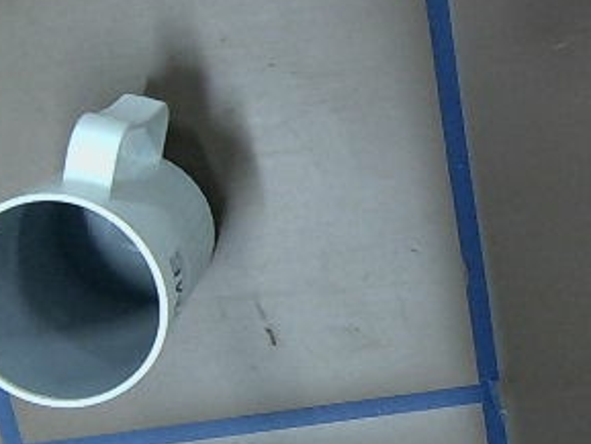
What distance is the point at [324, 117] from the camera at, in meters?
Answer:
0.436 m
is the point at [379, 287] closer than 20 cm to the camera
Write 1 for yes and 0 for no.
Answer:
0
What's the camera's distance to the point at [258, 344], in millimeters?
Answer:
477 mm
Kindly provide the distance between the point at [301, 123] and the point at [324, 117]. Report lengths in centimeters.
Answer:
1.1 cm
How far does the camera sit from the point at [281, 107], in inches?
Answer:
17.2 in
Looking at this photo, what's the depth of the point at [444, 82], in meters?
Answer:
0.423 m
